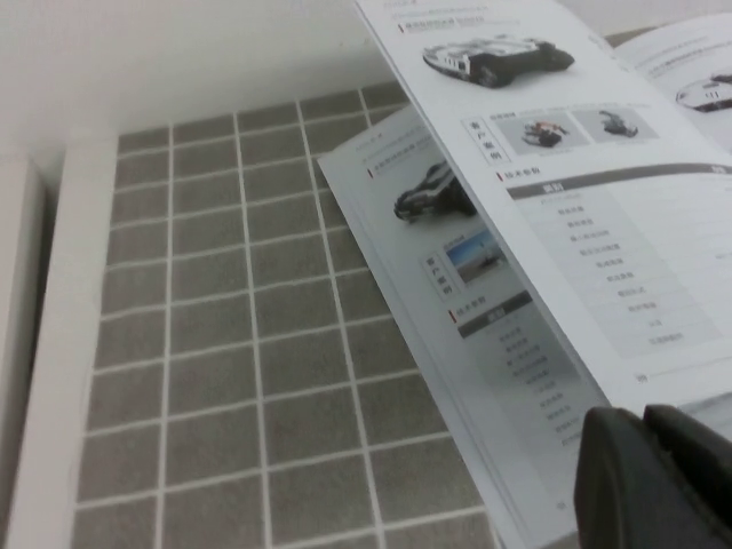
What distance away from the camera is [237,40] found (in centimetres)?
53.8

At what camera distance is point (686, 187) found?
1.130 feet

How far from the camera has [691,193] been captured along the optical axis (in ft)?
1.119

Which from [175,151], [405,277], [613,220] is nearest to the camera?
[613,220]

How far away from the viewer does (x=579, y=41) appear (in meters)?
0.450

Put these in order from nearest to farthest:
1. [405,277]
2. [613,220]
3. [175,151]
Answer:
[613,220] → [405,277] → [175,151]

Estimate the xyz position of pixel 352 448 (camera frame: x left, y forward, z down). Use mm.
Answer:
(4, 356, 86)

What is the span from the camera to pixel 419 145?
0.488m

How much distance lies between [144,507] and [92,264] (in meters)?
0.194

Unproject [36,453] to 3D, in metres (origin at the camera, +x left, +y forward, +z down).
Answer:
(0.176, 0.376, 0.092)

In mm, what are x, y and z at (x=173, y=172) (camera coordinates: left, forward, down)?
(146, 538, -86)

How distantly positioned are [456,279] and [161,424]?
0.613ft

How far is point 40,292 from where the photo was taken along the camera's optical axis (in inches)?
19.49

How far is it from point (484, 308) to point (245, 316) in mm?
146

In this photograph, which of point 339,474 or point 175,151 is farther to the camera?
point 175,151

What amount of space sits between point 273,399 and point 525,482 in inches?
5.48

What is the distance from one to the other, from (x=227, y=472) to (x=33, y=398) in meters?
0.134

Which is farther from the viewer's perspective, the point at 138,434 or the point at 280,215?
the point at 280,215

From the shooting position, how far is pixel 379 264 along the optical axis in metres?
0.442

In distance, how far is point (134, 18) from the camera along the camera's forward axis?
1.660 ft

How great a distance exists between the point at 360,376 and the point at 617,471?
11.81 inches

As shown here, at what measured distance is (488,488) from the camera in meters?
0.334
